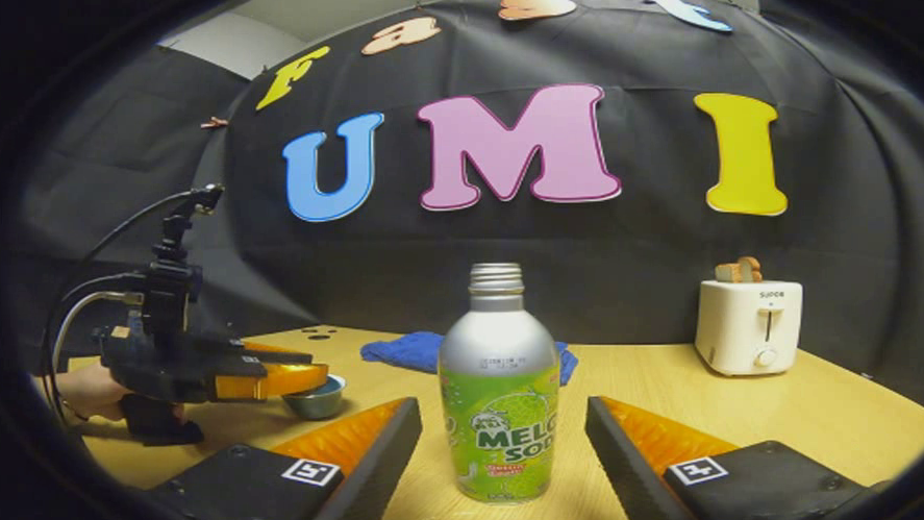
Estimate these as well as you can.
Prompt: Jaw opening for the bottle at (498, 362)? No need to be exact.
Response: 6 cm

Prompt: The bottle at (498, 362) or the white toaster at (748, 323), which one's closer?
Response: The bottle

